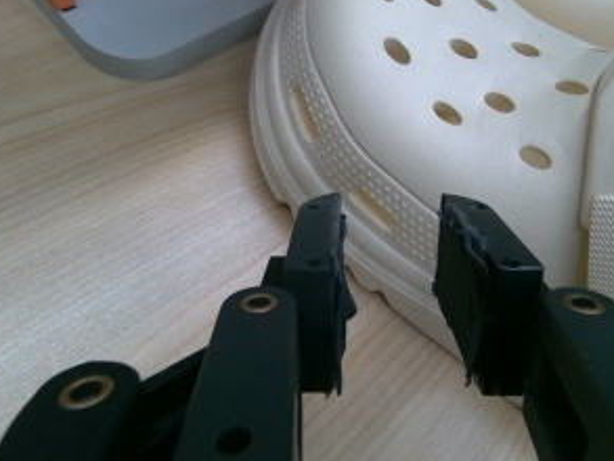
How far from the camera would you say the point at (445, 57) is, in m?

I'd say 0.137 metres.

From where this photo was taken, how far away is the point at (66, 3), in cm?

I'd estimate 16.5 centimetres.

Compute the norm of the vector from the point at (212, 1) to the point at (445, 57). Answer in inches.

Around 4.1 inches, point to point.

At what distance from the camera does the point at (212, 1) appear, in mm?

Roughly 188 millimetres.

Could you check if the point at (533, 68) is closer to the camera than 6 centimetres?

no

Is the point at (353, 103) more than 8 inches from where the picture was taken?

no

